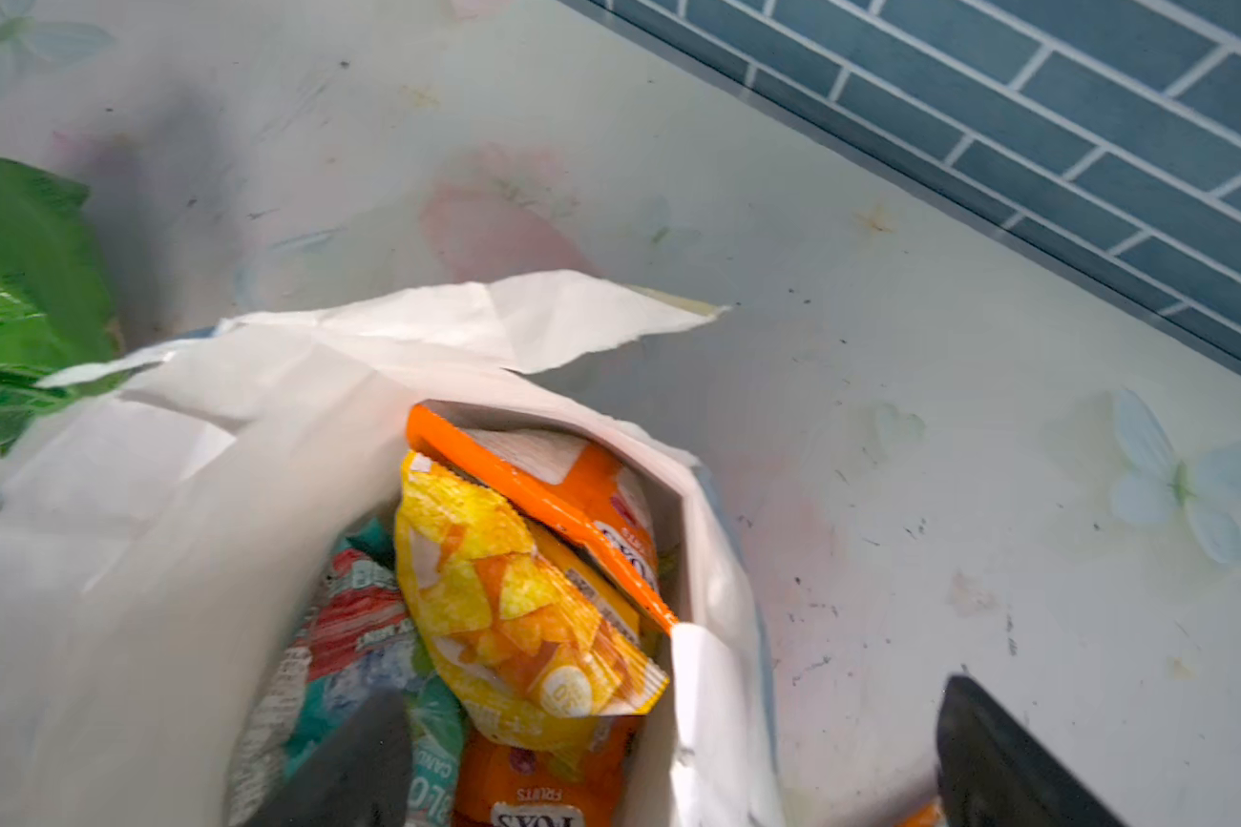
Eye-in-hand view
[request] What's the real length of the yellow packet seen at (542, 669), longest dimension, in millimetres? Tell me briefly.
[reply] The longest measurement of the yellow packet seen at (542, 669) is around 101 mm.
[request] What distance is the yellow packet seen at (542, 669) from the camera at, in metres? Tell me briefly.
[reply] In this image, the depth of the yellow packet seen at (542, 669) is roughly 0.232 m.
